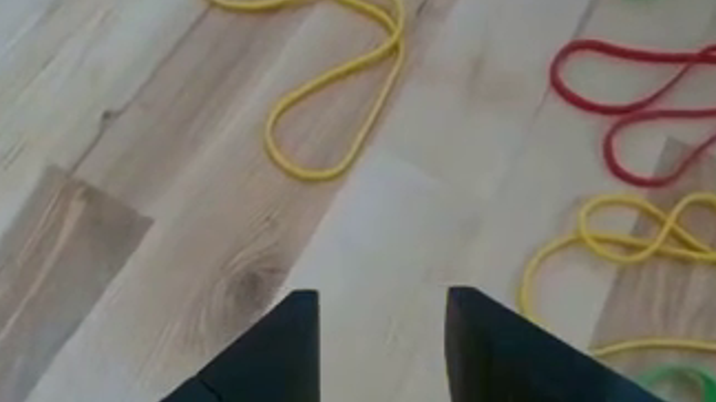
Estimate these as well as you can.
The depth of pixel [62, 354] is 0.20 m.
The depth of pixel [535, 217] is 0.23 m.
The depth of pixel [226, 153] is 0.23 m.
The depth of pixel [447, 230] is 0.23 m.
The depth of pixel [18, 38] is 0.24 m.
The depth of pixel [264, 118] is 0.24 m.
